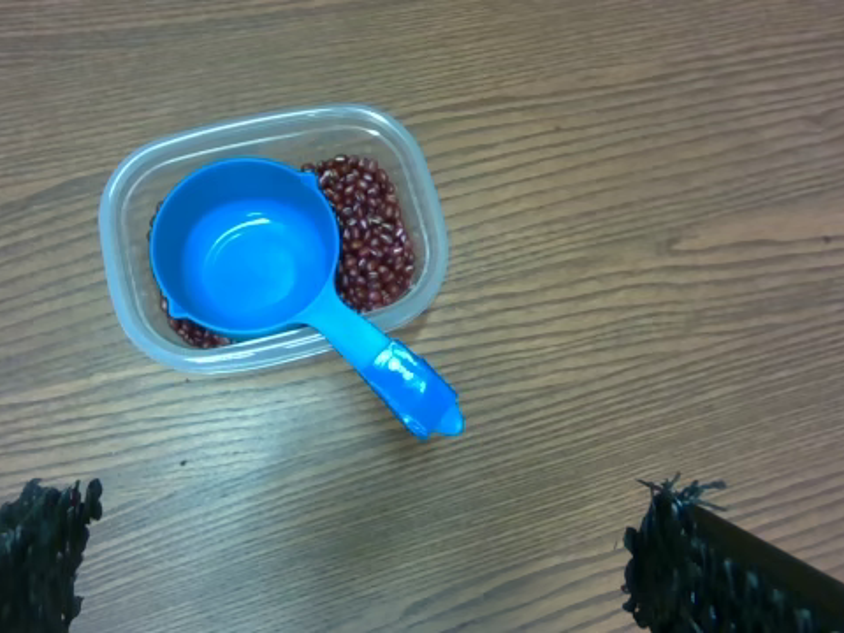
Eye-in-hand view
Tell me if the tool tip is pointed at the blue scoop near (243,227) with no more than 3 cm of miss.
no
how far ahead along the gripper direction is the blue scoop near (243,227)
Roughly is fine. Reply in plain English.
The approach-axis offset between the TCP and the blue scoop near (243,227) is 0.23 m.
